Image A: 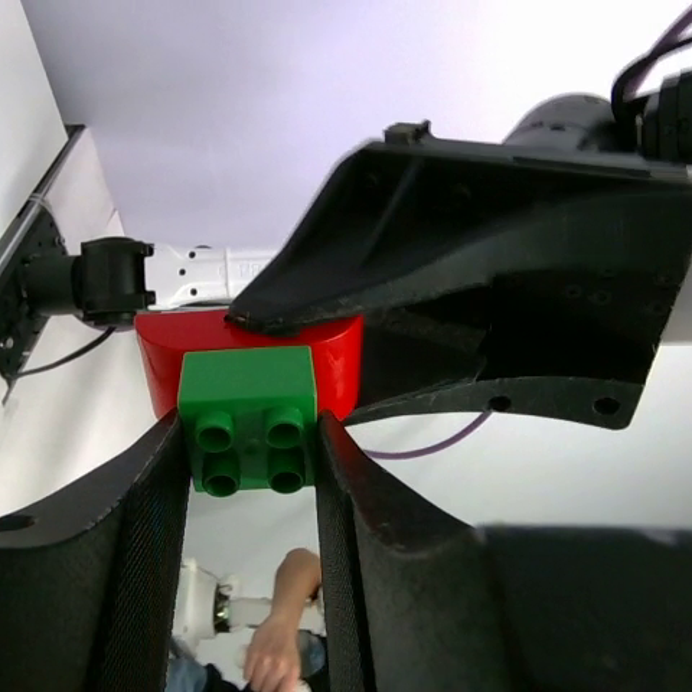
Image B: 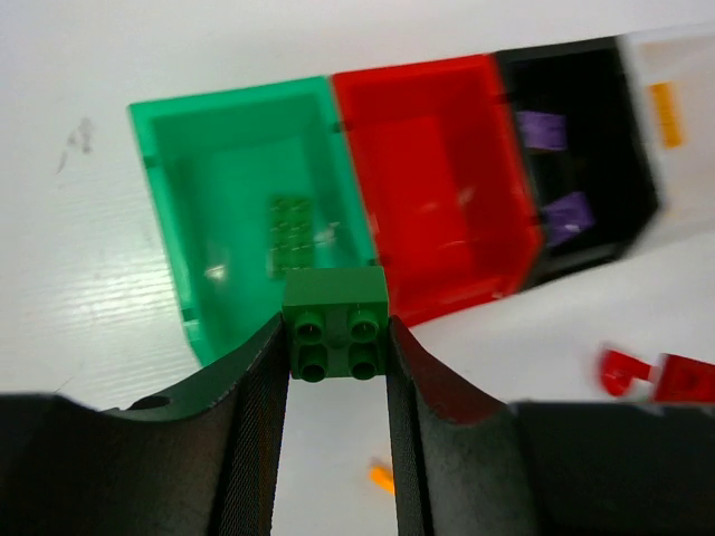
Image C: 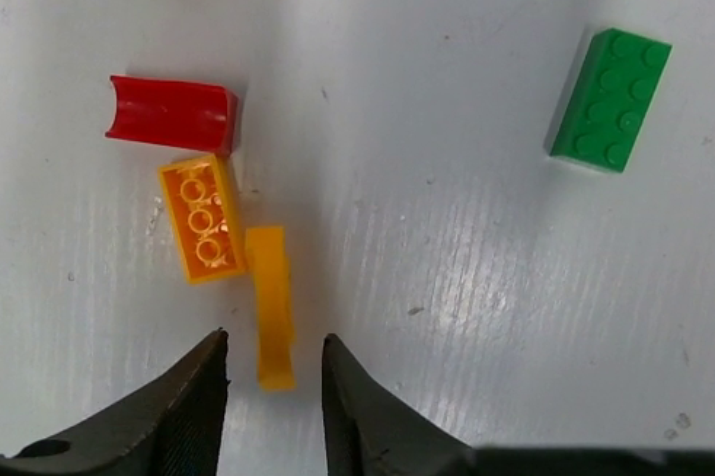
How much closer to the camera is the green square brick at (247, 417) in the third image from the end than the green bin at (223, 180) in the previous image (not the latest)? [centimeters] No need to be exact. 20 cm
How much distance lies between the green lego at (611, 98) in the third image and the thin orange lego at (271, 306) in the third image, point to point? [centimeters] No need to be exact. About 10 cm
